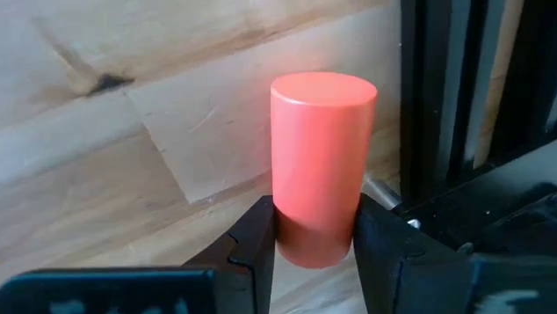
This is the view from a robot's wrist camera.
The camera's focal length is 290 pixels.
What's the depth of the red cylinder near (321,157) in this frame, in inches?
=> 3.0in.
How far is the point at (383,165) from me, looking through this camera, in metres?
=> That's 0.121m.
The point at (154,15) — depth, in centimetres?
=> I'd estimate 6.9cm.
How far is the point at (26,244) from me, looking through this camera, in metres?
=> I'd estimate 0.088m.
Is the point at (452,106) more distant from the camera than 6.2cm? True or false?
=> True.
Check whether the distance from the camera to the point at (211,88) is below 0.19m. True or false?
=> True.
